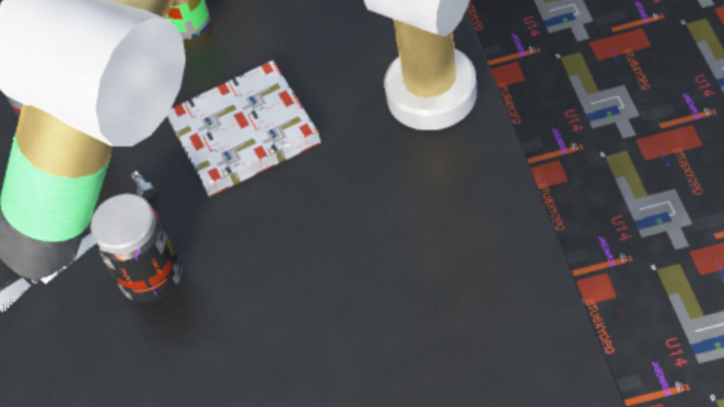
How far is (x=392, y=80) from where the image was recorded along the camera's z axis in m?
1.321

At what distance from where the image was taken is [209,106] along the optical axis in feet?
4.425

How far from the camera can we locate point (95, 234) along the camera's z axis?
1.157 metres

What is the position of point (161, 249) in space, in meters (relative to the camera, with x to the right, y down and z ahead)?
(-0.205, 0.047, 1.187)

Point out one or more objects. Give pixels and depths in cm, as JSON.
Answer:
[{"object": "box", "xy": [243, 127], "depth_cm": 132.5}, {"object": "jar", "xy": [136, 247], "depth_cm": 115.5}]

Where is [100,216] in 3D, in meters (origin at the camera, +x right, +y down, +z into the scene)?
(-0.266, 0.013, 1.169)

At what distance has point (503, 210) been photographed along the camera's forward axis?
49.21 inches

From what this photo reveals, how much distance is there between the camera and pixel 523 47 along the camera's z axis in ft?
8.426

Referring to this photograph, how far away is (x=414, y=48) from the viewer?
48.66 inches

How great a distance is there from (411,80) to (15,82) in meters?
0.686

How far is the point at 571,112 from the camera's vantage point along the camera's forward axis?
245.7cm

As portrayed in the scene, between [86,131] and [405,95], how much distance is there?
0.690 meters

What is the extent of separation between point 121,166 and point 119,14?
28.74 inches

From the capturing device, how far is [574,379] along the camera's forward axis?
1.136m

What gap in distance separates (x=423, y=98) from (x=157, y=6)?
25.99 inches
